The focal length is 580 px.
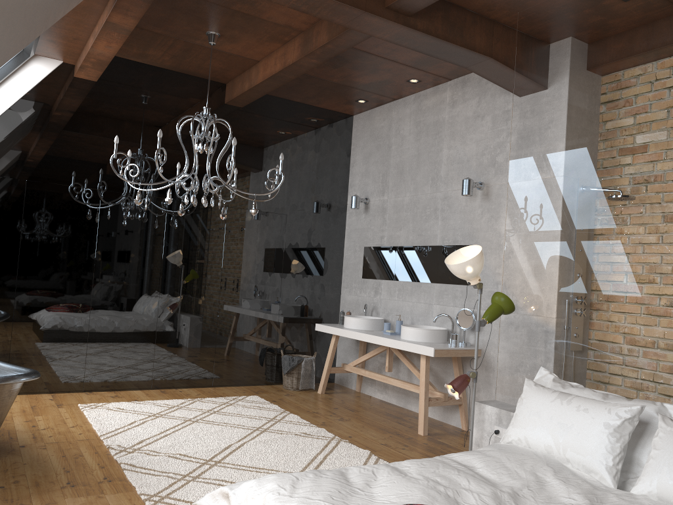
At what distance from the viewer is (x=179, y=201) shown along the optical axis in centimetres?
622

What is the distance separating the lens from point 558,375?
379 centimetres

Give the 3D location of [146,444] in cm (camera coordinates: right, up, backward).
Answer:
(-136, -137, -417)

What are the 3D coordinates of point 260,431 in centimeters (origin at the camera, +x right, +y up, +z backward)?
(-62, -145, -473)

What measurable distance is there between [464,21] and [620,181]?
5.58ft

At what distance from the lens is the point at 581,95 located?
12.5 feet

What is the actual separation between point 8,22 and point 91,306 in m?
3.28

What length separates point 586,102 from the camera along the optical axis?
3787 millimetres

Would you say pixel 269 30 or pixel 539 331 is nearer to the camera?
pixel 539 331

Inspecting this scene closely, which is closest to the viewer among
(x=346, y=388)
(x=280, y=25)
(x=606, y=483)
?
(x=606, y=483)

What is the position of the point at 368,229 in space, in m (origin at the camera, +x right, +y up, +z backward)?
(0.38, 0.27, -6.89)

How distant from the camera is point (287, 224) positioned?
689 cm

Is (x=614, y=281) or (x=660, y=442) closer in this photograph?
(x=660, y=442)

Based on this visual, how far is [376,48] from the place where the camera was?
5.21 meters

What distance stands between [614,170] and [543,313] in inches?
40.5

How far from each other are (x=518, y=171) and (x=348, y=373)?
365 centimetres

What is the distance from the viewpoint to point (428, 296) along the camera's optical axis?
588cm

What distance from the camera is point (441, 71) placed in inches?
222

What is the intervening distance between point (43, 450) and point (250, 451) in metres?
1.38

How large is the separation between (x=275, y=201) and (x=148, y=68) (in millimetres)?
1962

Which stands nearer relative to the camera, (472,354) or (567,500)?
(567,500)

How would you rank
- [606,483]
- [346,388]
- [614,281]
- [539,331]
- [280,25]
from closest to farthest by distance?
[606,483]
[614,281]
[539,331]
[280,25]
[346,388]

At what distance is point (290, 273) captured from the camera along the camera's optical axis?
6.92 m
